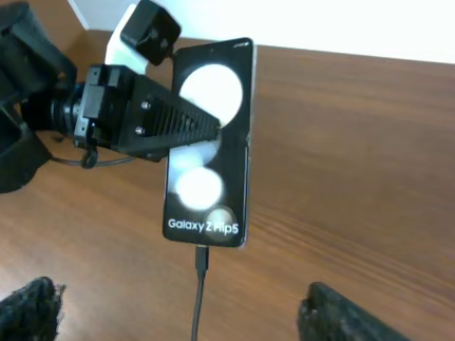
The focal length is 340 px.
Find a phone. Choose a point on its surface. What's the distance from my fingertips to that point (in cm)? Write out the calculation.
Where the fingertips would meet: pixel (182, 297), depth ~ 9.5 cm
Phone: pixel (214, 67), depth ~ 27.7 cm
Ahead = object depth - fingertip depth = 27.7 - 9.5 = 18.2 cm
Right of the fingertips ~ 2.6 cm
Down from the fingertips ~ -11.9 cm
Distance = sqrt(ahead**2 + right**2 + down**2) = sqrt(18.2**2 + 2.6**2 + (-11.9)**2) = 21.9 cm
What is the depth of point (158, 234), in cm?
55.5
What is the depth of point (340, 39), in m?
0.66
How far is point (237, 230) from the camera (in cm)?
25.4
